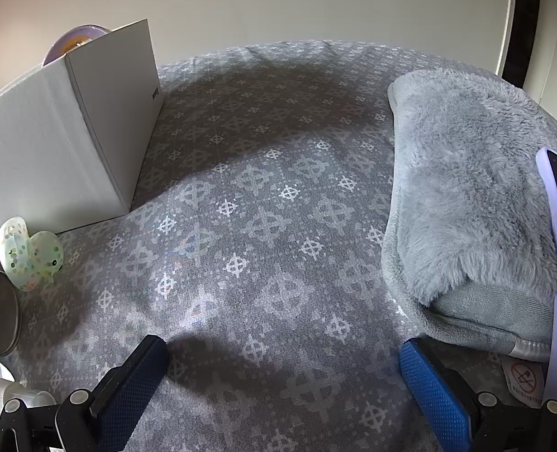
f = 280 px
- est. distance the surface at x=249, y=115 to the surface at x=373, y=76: 19 cm
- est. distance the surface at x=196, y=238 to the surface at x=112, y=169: 8 cm
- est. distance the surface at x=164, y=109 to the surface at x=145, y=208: 17 cm
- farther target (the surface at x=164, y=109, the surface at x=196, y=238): the surface at x=164, y=109
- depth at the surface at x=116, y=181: 17 cm
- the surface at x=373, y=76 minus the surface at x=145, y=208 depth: 13 cm
